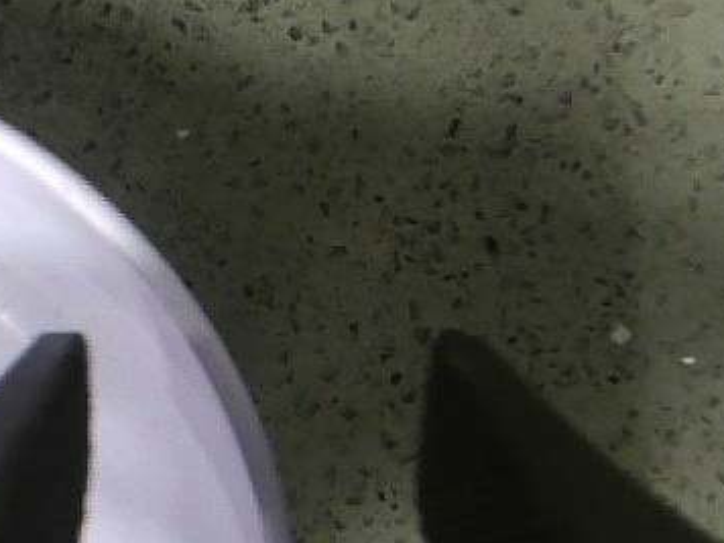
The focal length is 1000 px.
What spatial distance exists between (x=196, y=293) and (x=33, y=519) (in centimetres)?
6.8

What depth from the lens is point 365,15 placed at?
167mm

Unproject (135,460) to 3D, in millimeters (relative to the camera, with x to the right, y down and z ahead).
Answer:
(-32, 27, 146)

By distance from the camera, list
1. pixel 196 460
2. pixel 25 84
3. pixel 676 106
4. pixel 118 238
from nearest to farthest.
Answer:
1. pixel 118 238
2. pixel 196 460
3. pixel 25 84
4. pixel 676 106

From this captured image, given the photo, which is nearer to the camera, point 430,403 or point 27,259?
point 27,259

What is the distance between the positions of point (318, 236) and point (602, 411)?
58 millimetres

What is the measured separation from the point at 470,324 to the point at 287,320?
32 mm

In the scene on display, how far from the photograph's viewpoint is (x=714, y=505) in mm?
190

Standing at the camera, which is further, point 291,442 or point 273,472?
point 291,442

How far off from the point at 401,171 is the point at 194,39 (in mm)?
42

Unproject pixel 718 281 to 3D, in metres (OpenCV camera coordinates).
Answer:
(0.062, 0.001, 0.185)

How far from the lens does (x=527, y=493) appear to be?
0.098m

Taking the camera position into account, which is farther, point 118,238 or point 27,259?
point 27,259

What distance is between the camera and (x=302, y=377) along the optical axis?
0.174 metres

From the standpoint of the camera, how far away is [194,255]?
16.7cm

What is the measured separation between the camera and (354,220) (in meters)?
0.172

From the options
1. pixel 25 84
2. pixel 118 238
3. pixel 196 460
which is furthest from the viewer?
pixel 25 84

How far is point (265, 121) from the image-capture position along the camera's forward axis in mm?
166

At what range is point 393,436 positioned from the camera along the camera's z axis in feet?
0.586

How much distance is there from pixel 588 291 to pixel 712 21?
0.051 meters

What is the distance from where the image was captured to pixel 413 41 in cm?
16.9

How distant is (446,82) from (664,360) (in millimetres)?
62

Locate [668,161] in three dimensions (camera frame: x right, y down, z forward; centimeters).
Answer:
(5.3, -1.9, 18.0)
